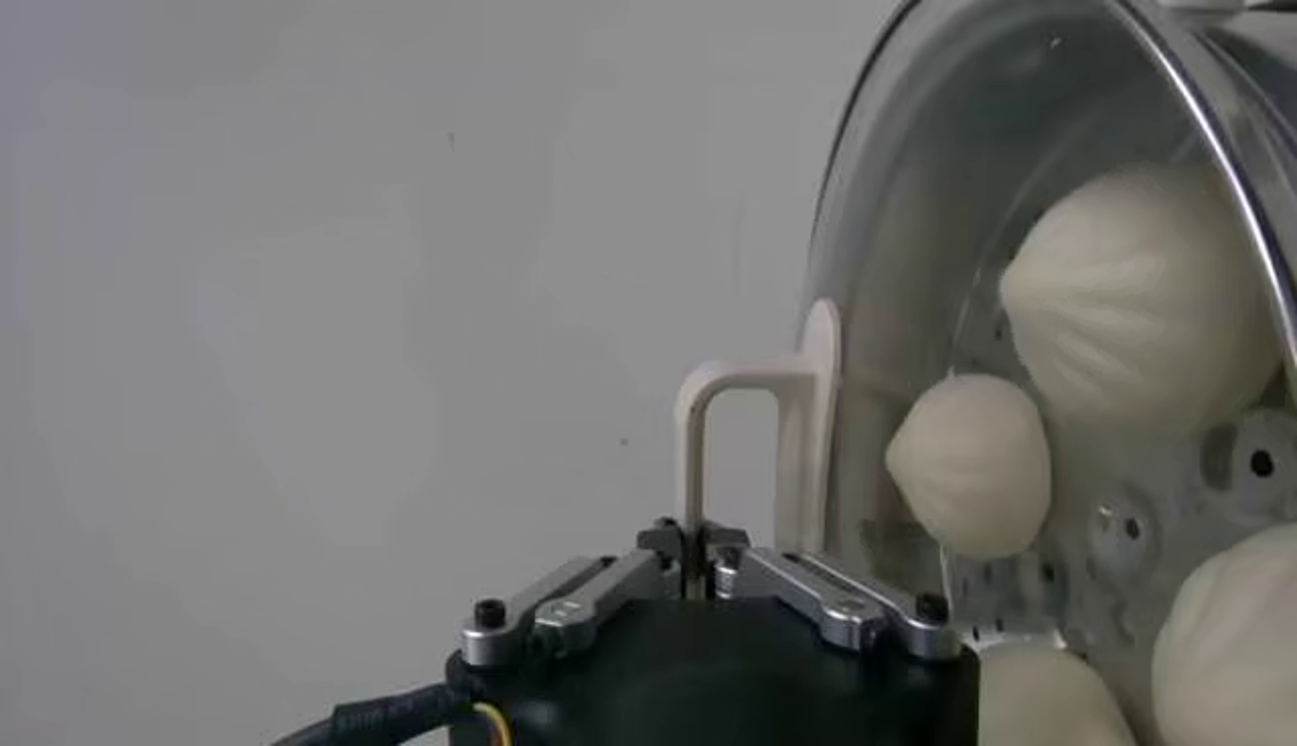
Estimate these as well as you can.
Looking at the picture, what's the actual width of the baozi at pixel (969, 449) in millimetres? 61
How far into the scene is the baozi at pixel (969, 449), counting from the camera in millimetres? 263
